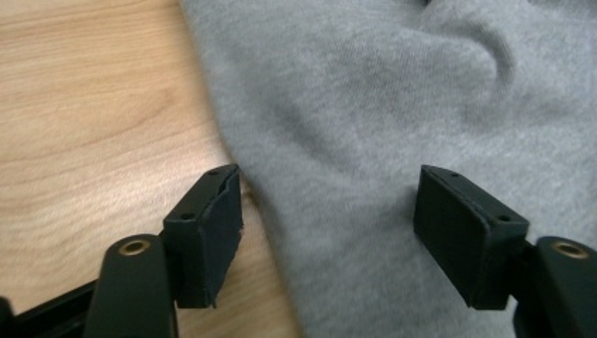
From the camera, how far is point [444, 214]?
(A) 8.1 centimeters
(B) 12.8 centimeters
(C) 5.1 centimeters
(A) 8.1 centimeters
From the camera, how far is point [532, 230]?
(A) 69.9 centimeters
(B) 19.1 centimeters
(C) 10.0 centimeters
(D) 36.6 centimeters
(C) 10.0 centimeters
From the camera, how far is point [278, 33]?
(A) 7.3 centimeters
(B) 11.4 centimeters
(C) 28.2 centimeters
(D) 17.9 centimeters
(B) 11.4 centimeters
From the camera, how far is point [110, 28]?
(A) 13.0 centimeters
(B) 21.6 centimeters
(A) 13.0 centimeters
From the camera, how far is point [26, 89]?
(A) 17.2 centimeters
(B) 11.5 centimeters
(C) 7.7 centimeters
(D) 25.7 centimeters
(B) 11.5 centimeters
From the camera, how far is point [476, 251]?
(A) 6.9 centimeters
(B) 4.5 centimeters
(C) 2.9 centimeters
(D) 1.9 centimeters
(A) 6.9 centimeters
